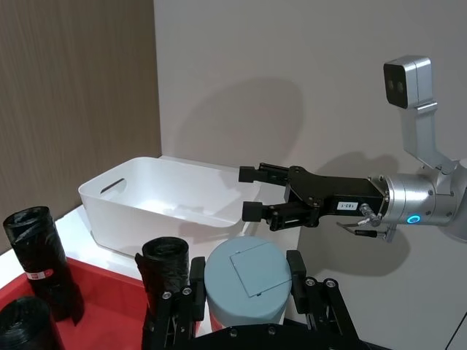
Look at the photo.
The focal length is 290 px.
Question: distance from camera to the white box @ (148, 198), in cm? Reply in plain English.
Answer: From where the picture was taken, the white box @ (148, 198) is about 67.0 cm away.

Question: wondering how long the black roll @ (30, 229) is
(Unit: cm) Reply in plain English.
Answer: The object referred to as the black roll @ (30, 229) is roughly 14.8 cm long.

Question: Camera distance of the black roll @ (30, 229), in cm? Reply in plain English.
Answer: The distance from the camera to the black roll @ (30, 229) is 32.3 cm.

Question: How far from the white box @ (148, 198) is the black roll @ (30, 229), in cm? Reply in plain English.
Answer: The straight-line distance between the black roll @ (30, 229) and the white box @ (148, 198) is 34.9 cm.

